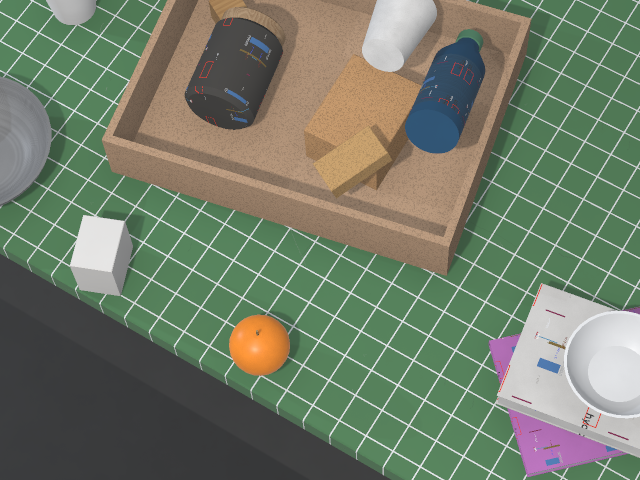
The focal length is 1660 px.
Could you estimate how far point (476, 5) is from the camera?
187.5 cm

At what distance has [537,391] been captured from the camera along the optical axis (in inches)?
67.56

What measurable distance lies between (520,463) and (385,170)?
0.363 m

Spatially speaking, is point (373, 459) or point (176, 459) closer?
point (373, 459)

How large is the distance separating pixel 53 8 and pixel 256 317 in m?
0.473

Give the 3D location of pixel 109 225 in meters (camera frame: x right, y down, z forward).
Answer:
(-0.227, -0.016, 1.783)

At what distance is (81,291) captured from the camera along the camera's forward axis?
1824mm

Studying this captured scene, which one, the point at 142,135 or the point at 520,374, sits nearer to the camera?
the point at 520,374

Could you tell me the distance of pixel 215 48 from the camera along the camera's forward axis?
1.856 metres

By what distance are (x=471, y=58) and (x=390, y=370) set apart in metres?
0.354

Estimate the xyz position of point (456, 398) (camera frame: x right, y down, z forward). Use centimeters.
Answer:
(14.5, 16.8, 175.5)

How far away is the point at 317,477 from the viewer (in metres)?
2.596

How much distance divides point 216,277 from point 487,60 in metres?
0.410

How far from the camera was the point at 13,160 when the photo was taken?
189.2cm

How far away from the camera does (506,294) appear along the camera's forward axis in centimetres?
180.3

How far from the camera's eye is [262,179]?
1871 mm

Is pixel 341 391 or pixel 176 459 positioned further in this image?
pixel 176 459

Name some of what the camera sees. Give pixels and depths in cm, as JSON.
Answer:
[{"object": "cup", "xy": [396, 31], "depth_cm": 182.2}, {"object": "jar", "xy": [236, 68], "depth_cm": 183.9}]
